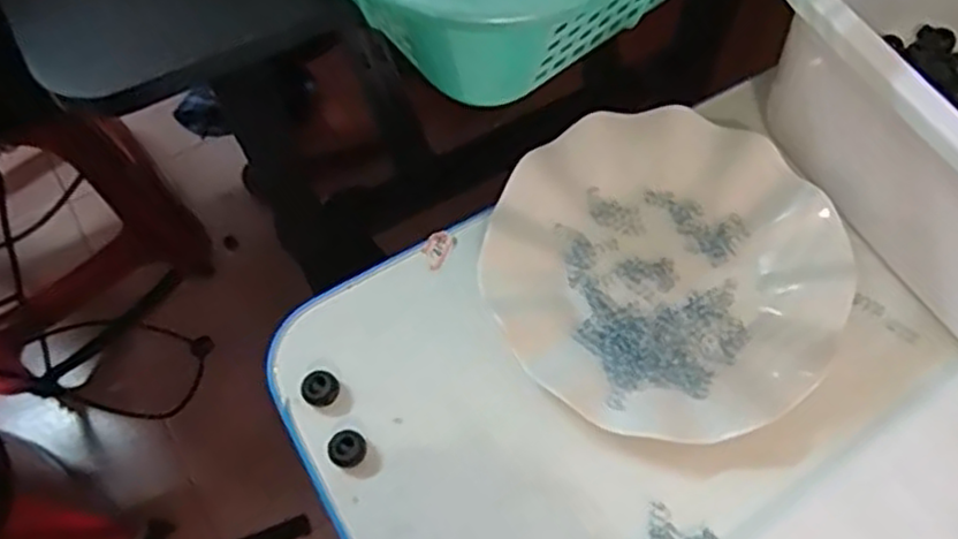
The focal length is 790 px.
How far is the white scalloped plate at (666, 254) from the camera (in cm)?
41.5
